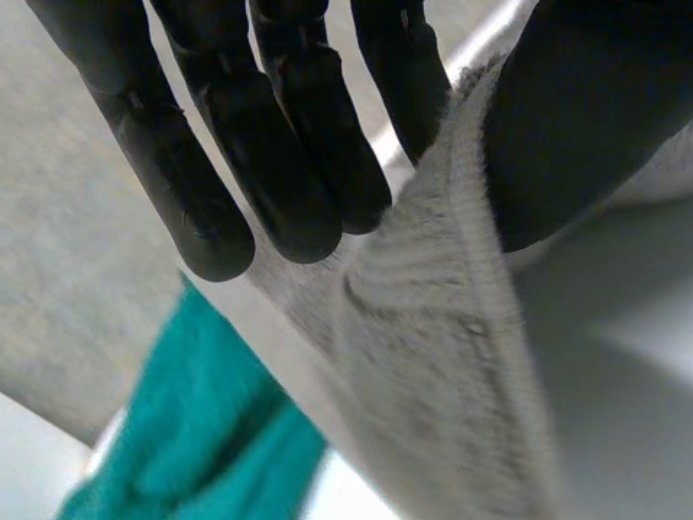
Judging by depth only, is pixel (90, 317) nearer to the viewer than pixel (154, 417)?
no
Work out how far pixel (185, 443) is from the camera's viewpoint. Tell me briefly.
It's roughly 11.0 in from the lens.
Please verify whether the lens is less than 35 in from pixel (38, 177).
yes
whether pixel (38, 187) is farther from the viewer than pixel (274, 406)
yes
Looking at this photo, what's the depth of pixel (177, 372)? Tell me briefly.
Maybe 11.2 in.
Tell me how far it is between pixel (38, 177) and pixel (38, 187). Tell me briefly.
Estimated: 0.4 in.
